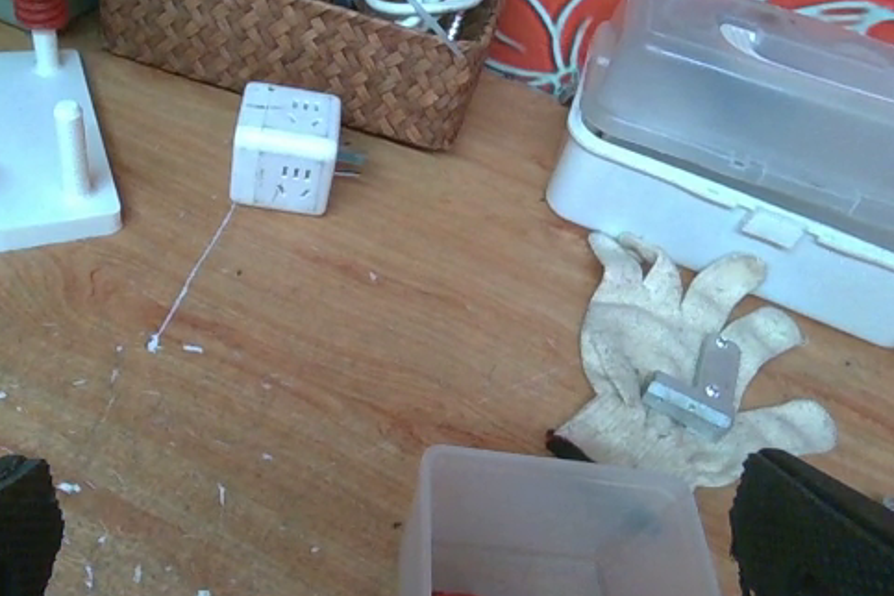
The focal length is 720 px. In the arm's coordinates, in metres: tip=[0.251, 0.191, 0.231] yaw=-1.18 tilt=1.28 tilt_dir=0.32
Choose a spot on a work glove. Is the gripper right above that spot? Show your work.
Work glove: at (643, 330)
Where the gripper would land: below the image
Gap right in the image ≈ 0.193 m
Gap up in the image ≈ 0.224 m
Image right, in the arm's axes = (cos(yaw), sin(yaw)) = (cos(-1.18), sin(-1.18)) = (0.381, -0.925)
Image up, in the arm's axes = (-sin(yaw), cos(yaw)) = (0.925, 0.381)
Move = gap right × image right + gap up × image up = 0.193 × (0.381, -0.925) + 0.224 × (0.925, 0.381) = (0.281, -0.093) m
Goal = tip + move = (0.251, 0.191) + (0.281, -0.093) = (0.532, 0.098) m
Length of the move = √(0.281² + (-0.093)²) = 0.296 m
Lined up (within 0.02 m)? 0.296 ≥ 0.02, so no
